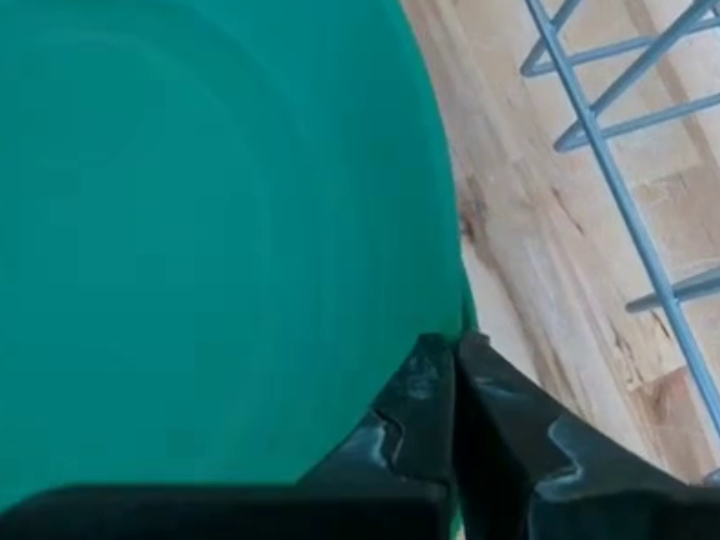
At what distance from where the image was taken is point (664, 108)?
0.901 ft

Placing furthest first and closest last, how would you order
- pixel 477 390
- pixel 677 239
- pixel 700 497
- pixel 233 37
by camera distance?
pixel 677 239 → pixel 233 37 → pixel 477 390 → pixel 700 497

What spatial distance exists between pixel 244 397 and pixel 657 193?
207mm

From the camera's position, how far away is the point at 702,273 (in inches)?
10.25

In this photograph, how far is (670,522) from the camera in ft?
0.114

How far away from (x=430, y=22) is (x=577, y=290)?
0.140 m

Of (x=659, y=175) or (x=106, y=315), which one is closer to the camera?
(x=106, y=315)

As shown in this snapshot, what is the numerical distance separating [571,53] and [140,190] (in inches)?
8.09

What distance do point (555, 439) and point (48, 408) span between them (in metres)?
0.176

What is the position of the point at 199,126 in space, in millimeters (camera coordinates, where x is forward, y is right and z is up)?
(189, -51, 46)

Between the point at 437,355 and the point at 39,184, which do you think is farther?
the point at 39,184

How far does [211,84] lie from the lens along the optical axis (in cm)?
18.6

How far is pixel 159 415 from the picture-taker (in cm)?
18.9

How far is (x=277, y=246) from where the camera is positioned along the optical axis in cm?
18.5

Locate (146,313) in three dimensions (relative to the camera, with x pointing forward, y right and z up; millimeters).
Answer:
(193, -68, -14)

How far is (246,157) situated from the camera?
0.187 m

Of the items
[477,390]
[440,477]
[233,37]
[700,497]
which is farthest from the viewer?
[233,37]

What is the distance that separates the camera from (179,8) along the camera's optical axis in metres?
0.181

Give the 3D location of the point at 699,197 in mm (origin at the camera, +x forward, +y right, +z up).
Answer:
(269, 161, 34)

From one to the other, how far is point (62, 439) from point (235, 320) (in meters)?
0.065

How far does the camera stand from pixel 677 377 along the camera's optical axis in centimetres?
25.5

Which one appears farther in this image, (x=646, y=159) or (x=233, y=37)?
(x=646, y=159)

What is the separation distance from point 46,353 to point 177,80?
0.096 metres
